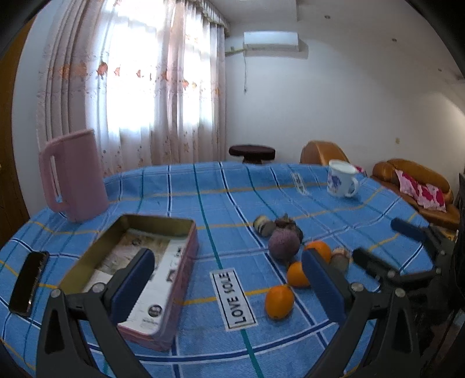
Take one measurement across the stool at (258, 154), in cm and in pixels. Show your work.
Actual size ~ 58.7 cm
Edges: (228, 152), (275, 156)
Size in pixels = sqrt((275 - 228)**2 + (156 - 152)**2) = 47 px
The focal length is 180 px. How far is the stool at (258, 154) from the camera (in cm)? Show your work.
Distance = focal length * actual size / size in pixels = 180 * 58.7 / 47 = 224.8 cm
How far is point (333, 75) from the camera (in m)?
1.76
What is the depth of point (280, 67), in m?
1.98
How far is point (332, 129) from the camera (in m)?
2.10
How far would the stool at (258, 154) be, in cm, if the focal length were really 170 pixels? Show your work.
Distance = focal length * actual size / size in pixels = 170 * 58.7 / 47 = 212.3 cm
